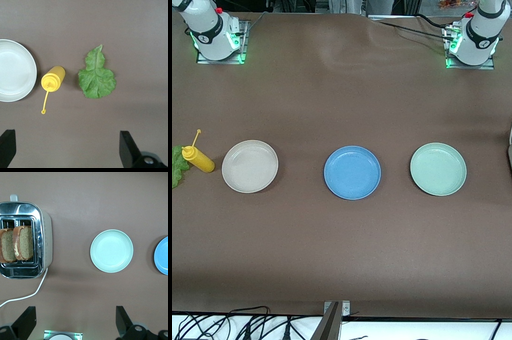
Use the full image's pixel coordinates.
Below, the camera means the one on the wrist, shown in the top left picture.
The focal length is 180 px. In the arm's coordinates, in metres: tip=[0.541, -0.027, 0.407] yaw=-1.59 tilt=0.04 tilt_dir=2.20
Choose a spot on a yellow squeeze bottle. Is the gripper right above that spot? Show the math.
Yellow squeeze bottle: pixel (53, 78)
Spot straight below the gripper: (80, 71)
Offset right in the image ≈ -0.060 m
Offset up in the image ≈ 0.004 m
Image right, in the arm's axes = (cos(yaw), sin(yaw)) = (cos(-1.59), sin(-1.59)) = (-0.019, -1.000)
Image up, in the arm's axes = (-sin(yaw), cos(yaw)) = (1.000, -0.019)
Move = offset right × image right + offset up × image up = -0.060 × (-0.019, -1.000) + 0.004 × (1.000, -0.019) = (0.005, 0.060) m
Target = tip + move = (0.541, -0.027) + (0.005, 0.060) = (0.546, 0.033) m
Length of the move = √(0.005² + 0.060²) = 0.060 m
Lined up (within 0.02 m)? 0.060 ≥ 0.02, so no
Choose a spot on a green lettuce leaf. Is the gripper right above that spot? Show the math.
Green lettuce leaf: pixel (96, 76)
Spot straight below the gripper: (80, 71)
Offset right in the image ≈ 0.051 m
Offset up in the image ≈ -0.016 m
Image right, in the arm's axes = (cos(yaw), sin(yaw)) = (cos(-1.59), sin(-1.59)) = (-0.019, -1.000)
Image up, in the arm's axes = (-sin(yaw), cos(yaw)) = (1.000, -0.019)
Move = offset right × image right + offset up × image up = 0.051 × (-0.019, -1.000) + (-0.016) × (1.000, -0.019) = (-0.017, -0.051) m
Target = tip + move = (0.541, -0.027) + (-0.017, -0.051) = (0.524, -0.078) m
Length of the move = √((-0.017)² + (-0.051)²) = 0.054 m
Lined up (within 0.02 m)? 0.054 ≥ 0.02, so no
